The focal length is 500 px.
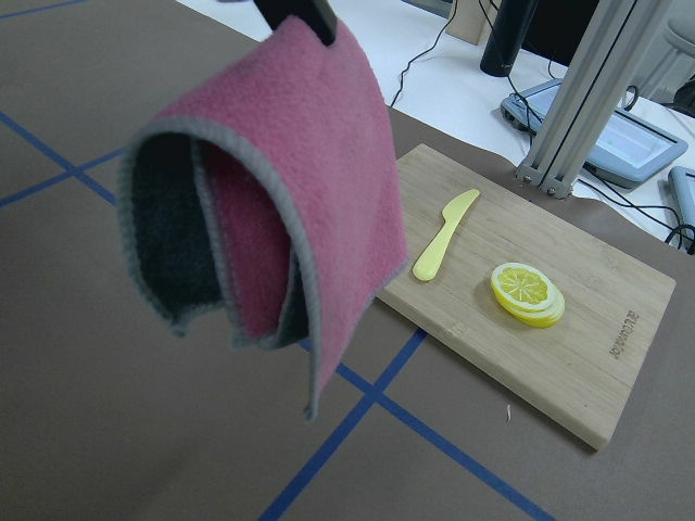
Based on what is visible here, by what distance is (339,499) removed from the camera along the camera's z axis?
0.34 metres

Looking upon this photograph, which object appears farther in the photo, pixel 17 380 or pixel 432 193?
pixel 432 193

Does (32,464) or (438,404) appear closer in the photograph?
(32,464)

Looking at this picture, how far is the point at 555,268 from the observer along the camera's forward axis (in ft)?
1.69

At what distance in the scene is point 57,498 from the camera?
31.9 cm

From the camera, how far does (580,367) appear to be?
432 mm

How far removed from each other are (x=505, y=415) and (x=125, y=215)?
342 millimetres

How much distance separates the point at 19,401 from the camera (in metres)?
0.36

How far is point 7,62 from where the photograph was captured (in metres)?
0.68

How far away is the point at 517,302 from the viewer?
44.7cm

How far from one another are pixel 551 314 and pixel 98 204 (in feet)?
1.48

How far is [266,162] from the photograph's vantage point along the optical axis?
0.14 metres

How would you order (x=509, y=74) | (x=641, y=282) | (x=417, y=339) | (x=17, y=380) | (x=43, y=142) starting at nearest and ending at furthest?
(x=17, y=380), (x=417, y=339), (x=641, y=282), (x=43, y=142), (x=509, y=74)

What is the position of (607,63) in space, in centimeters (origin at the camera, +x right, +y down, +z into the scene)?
(26.6, -20.1, 51.6)

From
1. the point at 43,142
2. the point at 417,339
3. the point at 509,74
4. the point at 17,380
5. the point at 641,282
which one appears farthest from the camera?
the point at 509,74

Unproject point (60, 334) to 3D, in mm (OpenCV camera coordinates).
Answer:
(-230, 61, 400)

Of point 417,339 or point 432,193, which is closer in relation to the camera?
point 417,339

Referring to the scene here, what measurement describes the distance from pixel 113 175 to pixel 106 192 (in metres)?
0.03

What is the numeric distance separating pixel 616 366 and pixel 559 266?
11.9 centimetres

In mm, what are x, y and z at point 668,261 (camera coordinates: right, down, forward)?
(366, 2, 574)

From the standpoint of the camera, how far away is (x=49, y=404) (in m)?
0.36

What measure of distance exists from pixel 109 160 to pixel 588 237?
543 millimetres

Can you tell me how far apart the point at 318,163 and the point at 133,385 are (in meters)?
0.29
